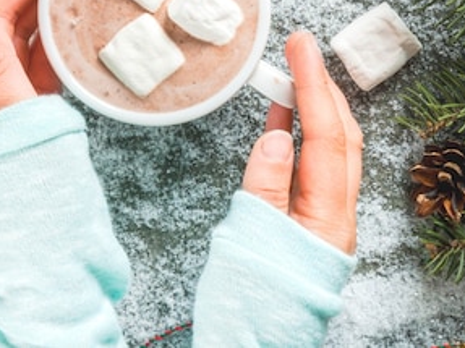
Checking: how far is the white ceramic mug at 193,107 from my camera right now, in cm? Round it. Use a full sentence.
The range from the camera to the white ceramic mug at 193,107 is 56 centimetres.
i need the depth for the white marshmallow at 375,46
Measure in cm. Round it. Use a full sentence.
The distance between the lens and the white marshmallow at 375,46 is 61 centimetres.
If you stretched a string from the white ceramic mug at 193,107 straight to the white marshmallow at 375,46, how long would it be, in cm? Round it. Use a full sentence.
The 3D distance between the white ceramic mug at 193,107 and the white marshmallow at 375,46 comes to 10 centimetres.
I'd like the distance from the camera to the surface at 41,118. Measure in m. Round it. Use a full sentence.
The surface at 41,118 appears at a camera distance of 0.54 metres.
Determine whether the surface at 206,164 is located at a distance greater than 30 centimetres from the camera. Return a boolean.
true
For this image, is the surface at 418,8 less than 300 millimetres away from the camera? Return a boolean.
false
